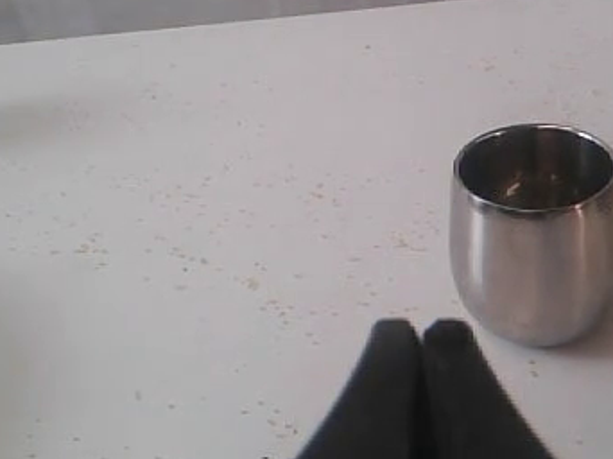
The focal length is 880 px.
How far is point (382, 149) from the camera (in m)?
0.52
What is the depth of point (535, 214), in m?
0.33
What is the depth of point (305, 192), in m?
0.49
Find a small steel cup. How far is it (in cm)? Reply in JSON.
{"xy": [535, 233], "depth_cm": 33.4}
